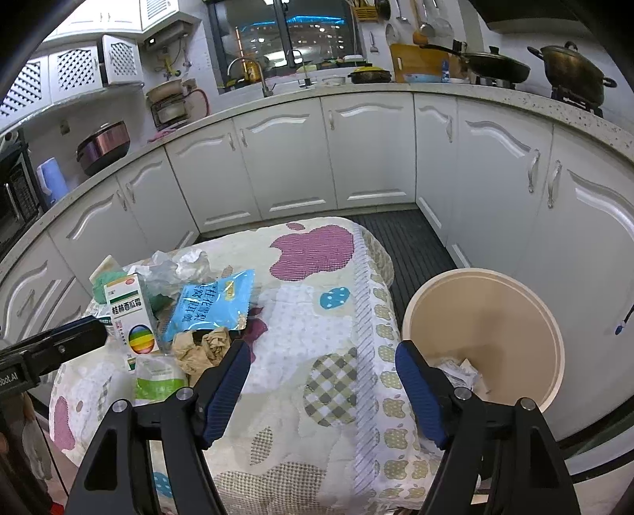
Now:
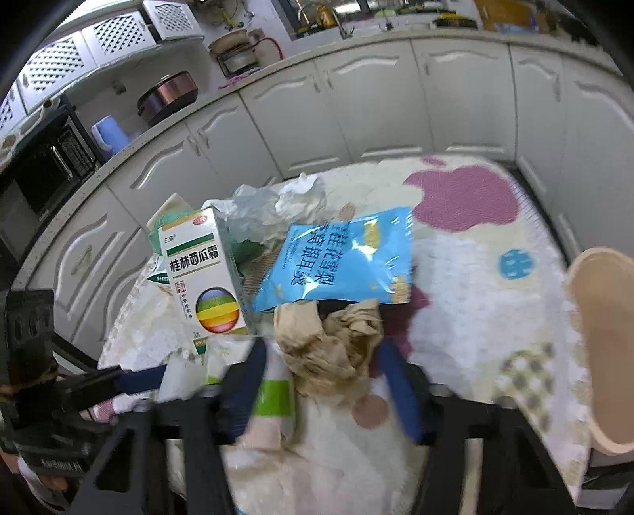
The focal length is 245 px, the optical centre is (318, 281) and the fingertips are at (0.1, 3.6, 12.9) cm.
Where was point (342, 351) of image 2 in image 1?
[204, 355]
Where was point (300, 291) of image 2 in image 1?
[187, 325]
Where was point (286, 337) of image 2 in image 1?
[177, 349]
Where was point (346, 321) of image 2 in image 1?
[209, 340]
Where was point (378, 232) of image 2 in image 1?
[234, 288]
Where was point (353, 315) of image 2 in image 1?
[212, 335]
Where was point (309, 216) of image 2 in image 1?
[199, 277]
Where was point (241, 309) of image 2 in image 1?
[156, 338]
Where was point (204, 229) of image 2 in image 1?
[132, 287]
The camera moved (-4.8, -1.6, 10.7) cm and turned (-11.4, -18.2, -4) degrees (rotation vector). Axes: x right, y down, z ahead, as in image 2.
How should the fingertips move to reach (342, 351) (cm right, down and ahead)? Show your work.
Same point in image 1: (204, 355)
Lens distortion: too large to triangulate
Depth ~ 11.4 cm
Right of the camera = (x - centre x) * depth / focal length = (342 - 318) * 11.4 / 245 = 1.1 cm
Down from the camera = (y - centre y) * depth / focal length = (351 - 281) * 11.4 / 245 = 3.3 cm
From the fingertips = (right, down, depth) - fingertips = (1.1, 3.3, 11.4) - (0.1, 3.6, 12.9) = (1.0, -0.3, -1.5) cm
If I closed now, would that point be between the fingertips? yes
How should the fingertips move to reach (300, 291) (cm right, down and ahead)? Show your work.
Same point in image 1: (187, 325)
Lens distortion: too large to triangulate
Depth ~ 14.9 cm
Right of the camera = (x - centre x) * depth / focal length = (300 - 318) * 14.9 / 245 = -1.1 cm
Down from the camera = (y - centre y) * depth / focal length = (291 - 281) * 14.9 / 245 = 0.6 cm
From the fingertips = (right, down, depth) - fingertips = (-1.1, 0.6, 14.9) - (0.1, 3.6, 12.9) = (-1.2, -3.0, 2.0) cm
If I closed now, would that point be between the fingertips? no
